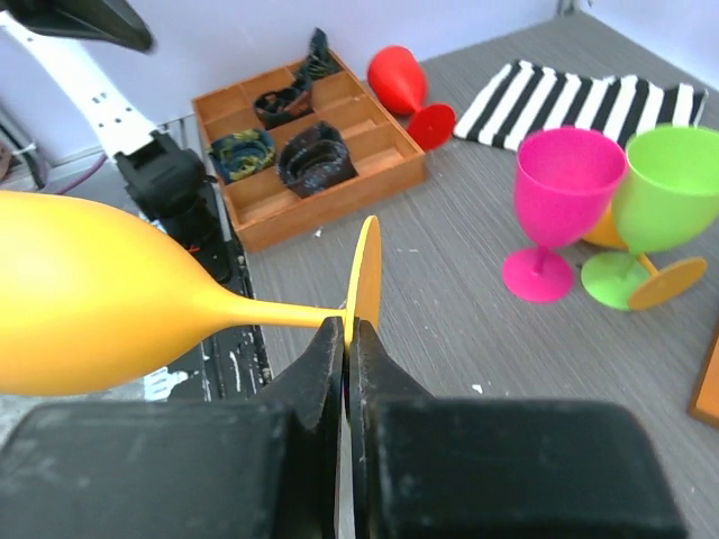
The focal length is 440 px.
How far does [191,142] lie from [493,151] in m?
0.491

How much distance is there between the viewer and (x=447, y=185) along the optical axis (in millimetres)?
594

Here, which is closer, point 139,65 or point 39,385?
point 39,385

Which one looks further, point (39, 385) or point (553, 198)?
point (553, 198)

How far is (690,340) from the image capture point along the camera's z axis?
1.374 feet

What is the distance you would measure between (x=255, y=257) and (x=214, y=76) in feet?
1.255

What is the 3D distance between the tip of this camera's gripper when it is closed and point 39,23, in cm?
20.1

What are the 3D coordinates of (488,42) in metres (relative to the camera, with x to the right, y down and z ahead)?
(0.245, -0.423, 0.795)

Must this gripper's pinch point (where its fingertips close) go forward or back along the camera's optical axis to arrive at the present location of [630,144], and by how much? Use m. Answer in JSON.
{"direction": "forward", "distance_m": 0.213}

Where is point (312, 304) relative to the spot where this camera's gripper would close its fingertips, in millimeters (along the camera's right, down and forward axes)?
(-45, 17, 365)

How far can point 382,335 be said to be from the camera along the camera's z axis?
1.561 ft

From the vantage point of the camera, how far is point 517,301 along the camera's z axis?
47.4 centimetres

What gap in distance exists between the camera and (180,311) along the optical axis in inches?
6.05

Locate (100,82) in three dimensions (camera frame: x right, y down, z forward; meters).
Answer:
(-0.274, -0.208, 0.473)

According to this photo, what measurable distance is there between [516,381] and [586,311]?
11.1 cm

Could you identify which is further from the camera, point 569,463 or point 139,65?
point 139,65

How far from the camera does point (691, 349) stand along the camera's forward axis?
414mm

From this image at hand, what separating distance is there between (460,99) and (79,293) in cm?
68.3

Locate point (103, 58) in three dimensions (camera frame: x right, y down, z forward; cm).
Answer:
(-38.9, -33.6, 68.0)

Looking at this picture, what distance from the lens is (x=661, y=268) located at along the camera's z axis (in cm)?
46.9

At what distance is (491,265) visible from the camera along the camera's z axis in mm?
506

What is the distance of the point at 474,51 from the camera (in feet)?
2.572

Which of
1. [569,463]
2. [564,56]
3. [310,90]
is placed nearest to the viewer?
[569,463]

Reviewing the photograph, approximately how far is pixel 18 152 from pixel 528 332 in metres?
0.823

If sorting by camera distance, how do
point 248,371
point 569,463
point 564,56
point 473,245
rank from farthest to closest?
1. point 564,56
2. point 473,245
3. point 248,371
4. point 569,463

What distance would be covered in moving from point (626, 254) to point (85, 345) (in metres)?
0.514

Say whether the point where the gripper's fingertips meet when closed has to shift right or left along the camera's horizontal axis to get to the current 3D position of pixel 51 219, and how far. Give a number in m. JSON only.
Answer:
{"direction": "left", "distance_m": 0.101}
